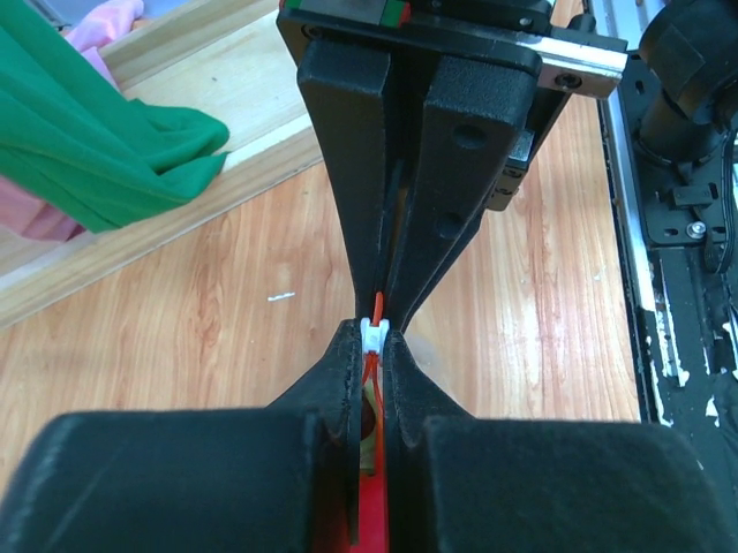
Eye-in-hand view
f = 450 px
The surface at x=175, y=128 appears at a camera distance of 47.2 centimeters.
The depth of the surface at x=236, y=343 minus the depth of the surface at x=686, y=332 comes out to 6.5 centimeters.
Measured from the camera, the farther of the surface at x=175, y=363 and the surface at x=0, y=255 is the surface at x=0, y=255.
